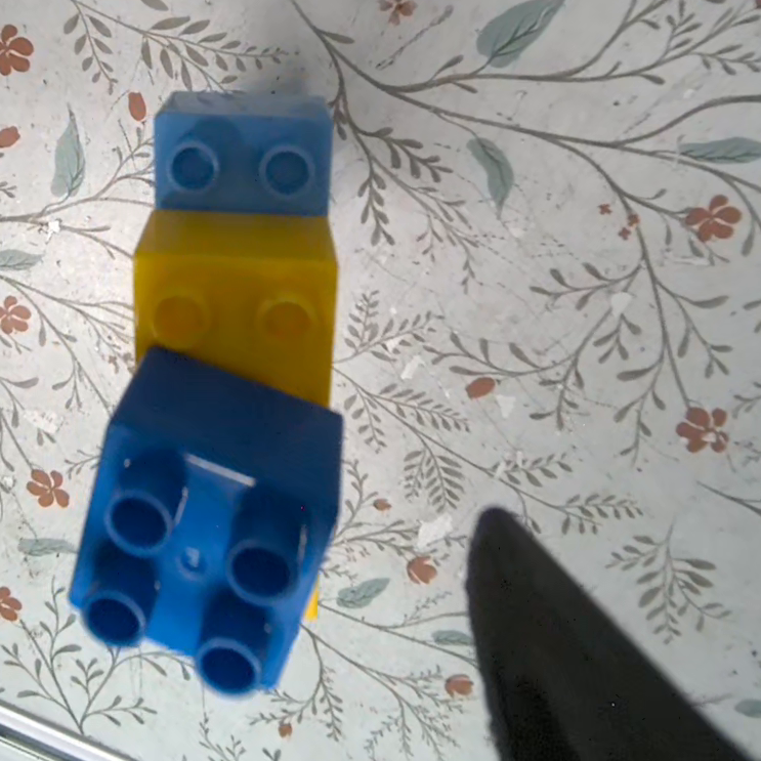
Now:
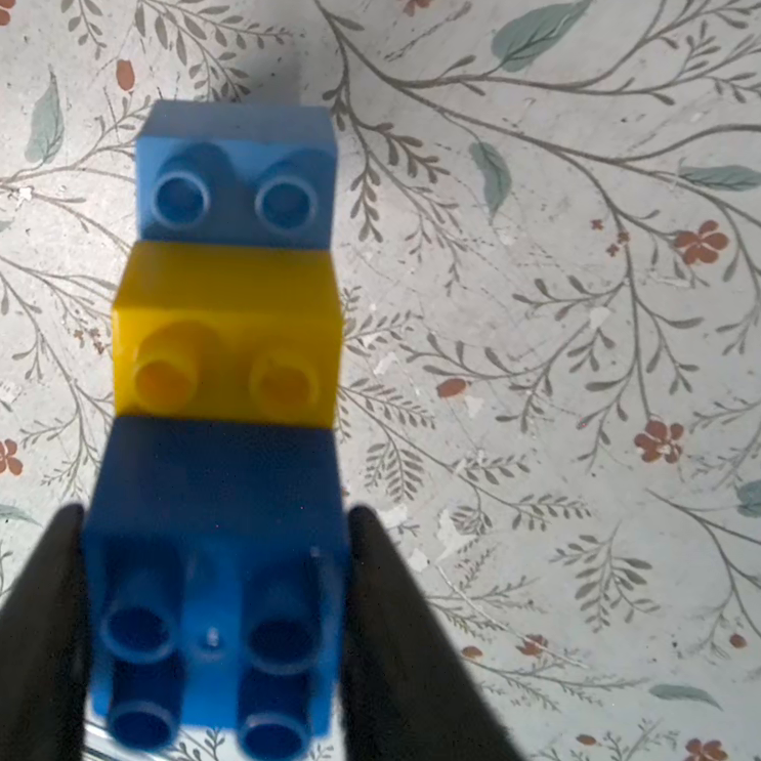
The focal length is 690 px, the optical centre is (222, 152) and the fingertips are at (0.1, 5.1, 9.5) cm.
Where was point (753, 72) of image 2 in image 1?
[738, 44]
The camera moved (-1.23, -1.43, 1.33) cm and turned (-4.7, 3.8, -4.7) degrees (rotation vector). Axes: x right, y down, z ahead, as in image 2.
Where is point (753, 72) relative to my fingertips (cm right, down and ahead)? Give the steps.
Same point in image 1: (738, 44)
Lens distortion: small
With the camera's turn undone = (738, 44) rotated by (4.7, -3.8, 4.7) degrees = (685, 31)
Disparity in x = 685 - 753 = -68 px
Pixels from centre = 685 - 222 = 463 px
Depth = (focal length × move right - pixels from centre × move ahead) / disparity = (690 × (-1.23) - 463 × 1.33) / (-68) = (-848.7 - 615.79) / (-68) = -1464.49 / (-68) = 21.5 cm
Right of the camera ≈ 16.6 cm
Down from the camera ≈ -2.3 cm
From the fingertips = (right, down, depth) - fingertips = (16.6, -2.3, 21.5) - (0.1, 5.1, 9.5) = (16.5, -7.4, 12.0) cm
Is that point where the fingertips would close? no
